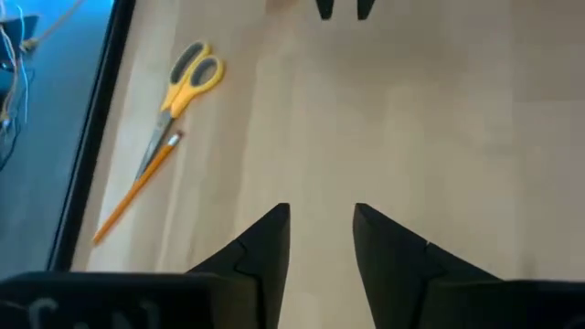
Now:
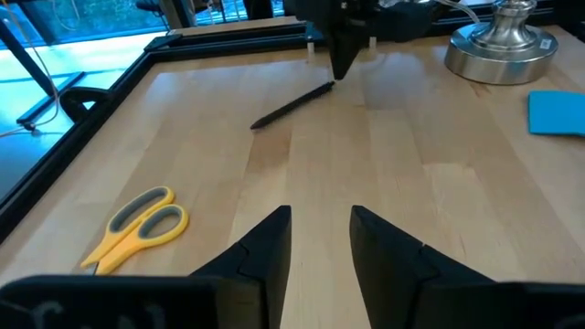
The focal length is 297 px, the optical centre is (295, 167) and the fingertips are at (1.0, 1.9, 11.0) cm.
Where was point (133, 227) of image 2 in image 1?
[186, 78]
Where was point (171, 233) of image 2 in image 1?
[213, 79]
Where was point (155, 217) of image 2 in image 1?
[200, 67]
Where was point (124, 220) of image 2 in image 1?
[180, 72]
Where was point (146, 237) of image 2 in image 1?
[197, 84]
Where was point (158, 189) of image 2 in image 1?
[196, 44]
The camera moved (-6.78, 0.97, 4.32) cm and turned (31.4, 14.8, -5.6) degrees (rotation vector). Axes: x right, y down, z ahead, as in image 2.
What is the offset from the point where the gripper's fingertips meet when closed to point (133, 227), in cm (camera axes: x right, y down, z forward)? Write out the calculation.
Match in image 1: (186, 78)
Lens distortion: small
With the camera's turn undone = (186, 78) rotated by (-31.4, -14.8, 5.6) degrees = (92, 229)
Disparity in x = 92 - 133 = -41 px
Pixels from centre = 92 - 295 = -203 px
Depth = (focal length * move right - pixels from centre * move ahead) / disparity = (297 * (-6.78) - (-203) * 4.32) / (-41) = (-2013.66 - (-876.96)) / (-41) = -1136.7 / (-41) = 27.7 cm
Right of the camera = (x - centre x) * depth / focal length = (133 - 295) * 27.7 / 297 = -15.1 cm
Down from the camera = (y - centre y) * depth / focal length = (227 - 167) * 27.7 / 297 = 5.6 cm
Offset = (right, down, depth) - fingertips = (-15.1, 5.6, 27.7) - (1.0, 1.9, 11.0) = (-16.1, 3.7, 16.7) cm
Between the fingers? no
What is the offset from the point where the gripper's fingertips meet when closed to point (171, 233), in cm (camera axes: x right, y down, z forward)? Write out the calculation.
Match in image 1: (213, 79)
Lens distortion: small
With the camera's turn undone = (213, 79) rotated by (-31.4, -14.8, 5.6) degrees = (124, 234)
Disparity in x = 124 - 171 = -47 px
Pixels from centre = 124 - 295 = -171 px
Depth = (focal length * move right - pixels from centre * move ahead) / disparity = (297 * (-6.78) - (-171) * 4.32) / (-47) = (-2013.66 - (-738.72)) / (-47) = -1274.94 / (-47) = 27.1 cm
Right of the camera = (x - centre x) * depth / focal length = (171 - 295) * 27.1 / 297 = -11.3 cm
Down from the camera = (y - centre y) * depth / focal length = (233 - 167) * 27.1 / 297 = 6.0 cm
Offset = (right, down, depth) - fingertips = (-11.3, 6.0, 27.1) - (1.0, 1.9, 11.0) = (-12.3, 4.1, 16.1) cm
Between the fingers? no
